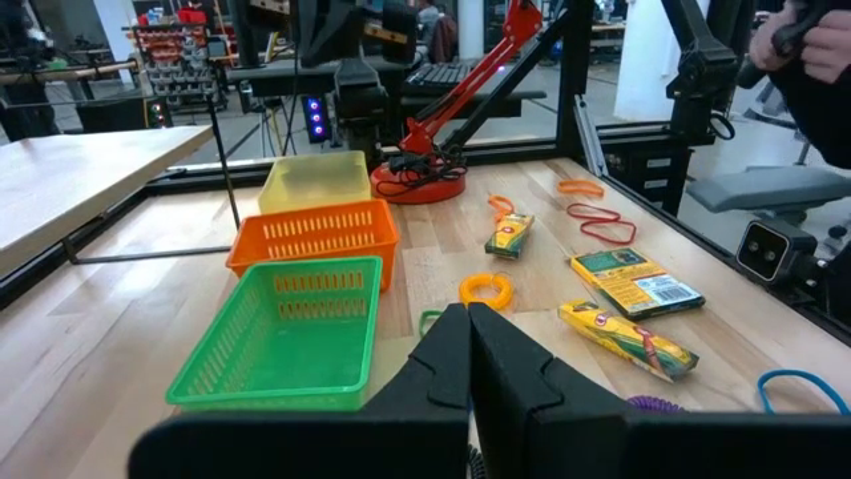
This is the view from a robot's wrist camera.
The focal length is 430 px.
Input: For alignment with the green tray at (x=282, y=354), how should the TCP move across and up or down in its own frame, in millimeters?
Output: It's 129 millimeters left and 146 millimeters down.
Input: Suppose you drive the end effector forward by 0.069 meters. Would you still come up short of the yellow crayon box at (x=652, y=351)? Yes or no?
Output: Yes.
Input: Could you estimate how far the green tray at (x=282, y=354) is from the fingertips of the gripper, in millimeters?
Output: Around 278 millimeters to the green tray at (x=282, y=354).
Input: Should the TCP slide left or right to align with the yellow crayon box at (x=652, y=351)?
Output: For the yellow crayon box at (x=652, y=351), it's right.
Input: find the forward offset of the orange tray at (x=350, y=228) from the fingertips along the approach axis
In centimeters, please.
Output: Approx. 36.0 centimeters.
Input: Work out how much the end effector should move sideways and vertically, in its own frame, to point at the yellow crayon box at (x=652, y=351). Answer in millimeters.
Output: Shift 143 millimeters right and 115 millimeters down.
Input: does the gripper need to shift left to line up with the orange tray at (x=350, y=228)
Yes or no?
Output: Yes.
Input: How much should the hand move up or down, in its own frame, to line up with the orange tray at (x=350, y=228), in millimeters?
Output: The gripper should go 92 millimeters down.
